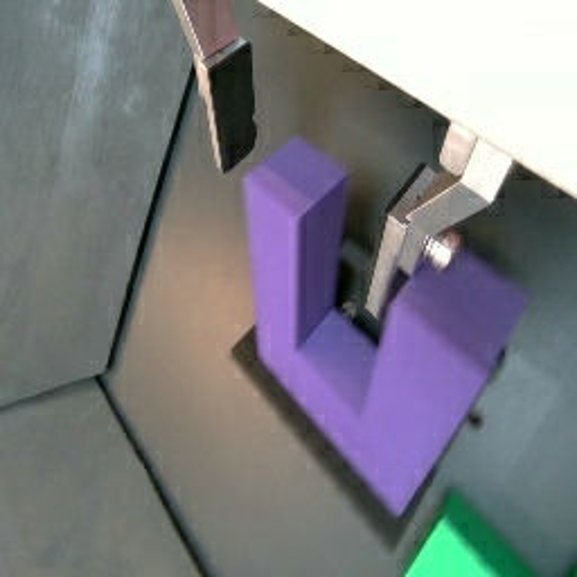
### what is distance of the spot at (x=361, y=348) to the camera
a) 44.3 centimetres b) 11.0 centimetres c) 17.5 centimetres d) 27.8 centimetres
c)

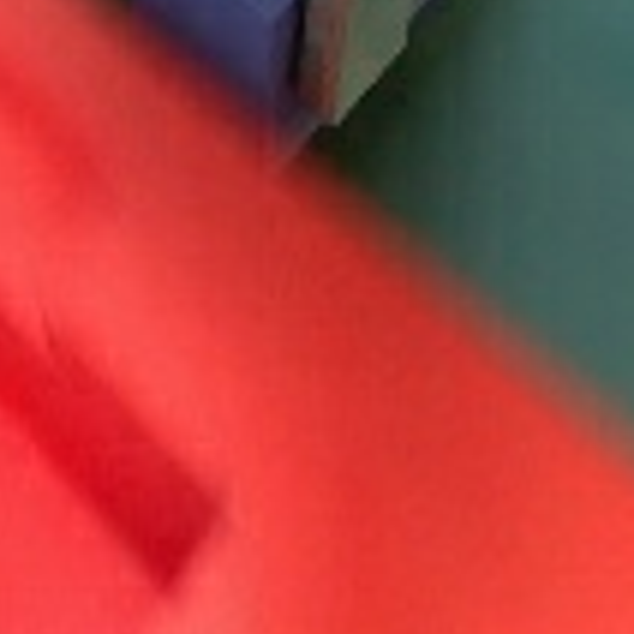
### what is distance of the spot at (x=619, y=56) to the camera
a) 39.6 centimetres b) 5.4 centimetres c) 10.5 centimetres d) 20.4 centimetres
d)

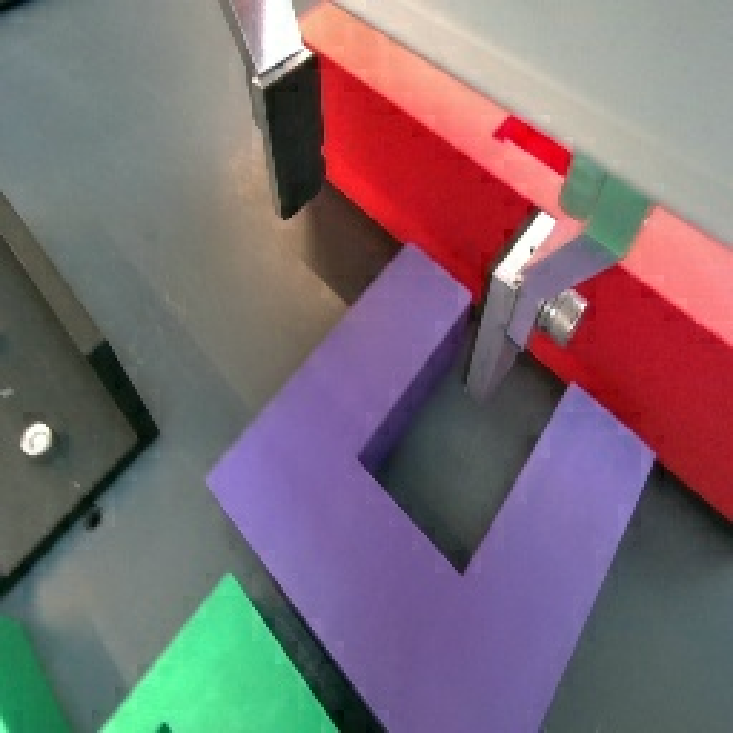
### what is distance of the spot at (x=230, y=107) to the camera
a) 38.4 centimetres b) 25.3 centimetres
b)

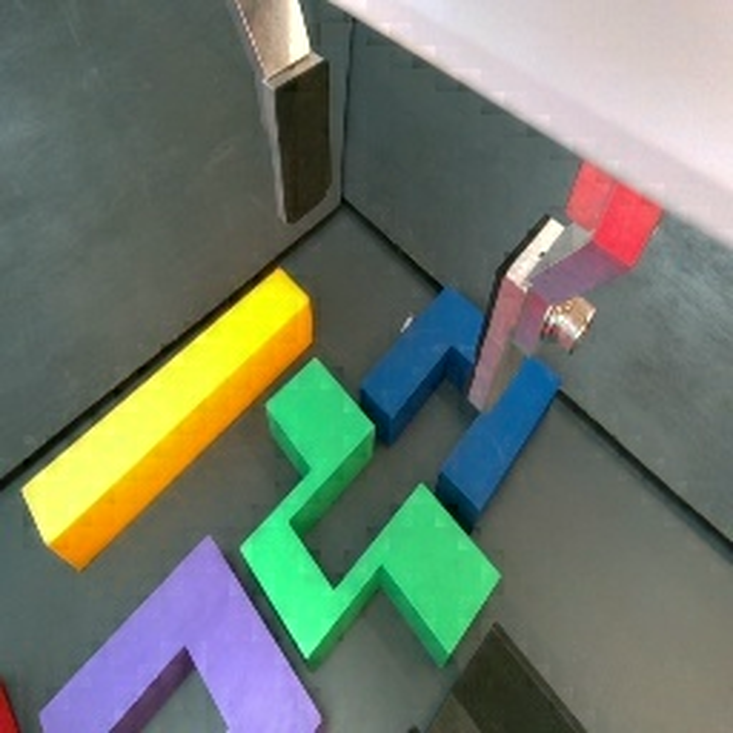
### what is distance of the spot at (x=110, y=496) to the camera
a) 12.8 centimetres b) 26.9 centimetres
b)

